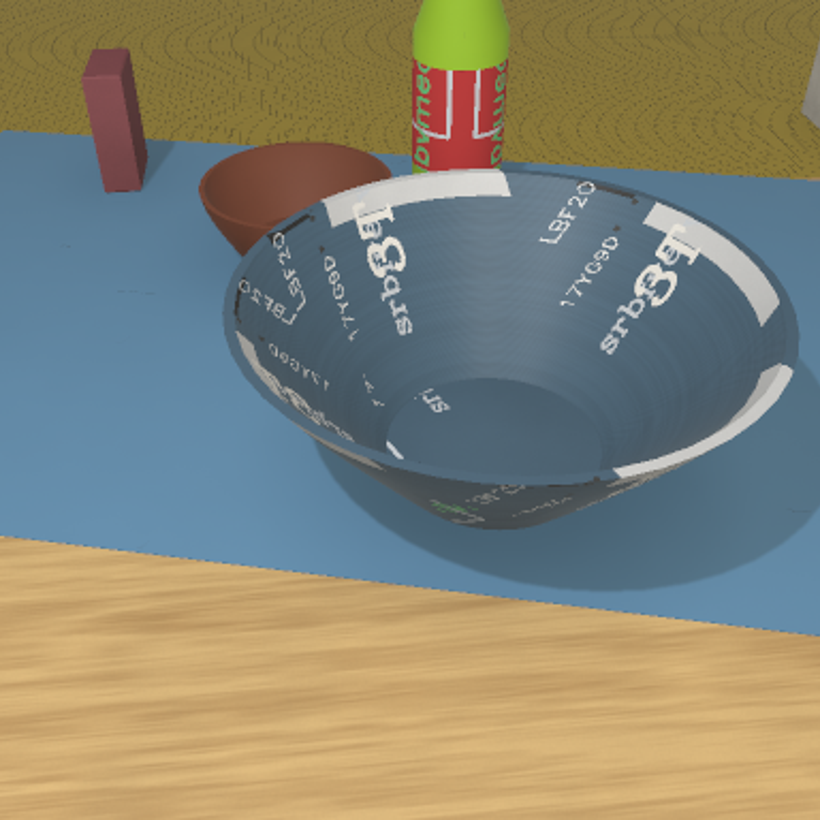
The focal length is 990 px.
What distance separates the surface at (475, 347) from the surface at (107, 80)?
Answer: 22.1 centimeters
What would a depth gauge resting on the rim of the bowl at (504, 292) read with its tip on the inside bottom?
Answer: 5.8 centimeters
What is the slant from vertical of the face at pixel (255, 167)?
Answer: 21 degrees
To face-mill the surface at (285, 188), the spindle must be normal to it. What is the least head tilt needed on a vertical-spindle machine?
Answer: 61 degrees
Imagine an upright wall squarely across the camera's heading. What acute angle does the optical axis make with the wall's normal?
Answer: 39 degrees
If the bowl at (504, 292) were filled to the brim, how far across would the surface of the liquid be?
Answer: 15.6 centimeters
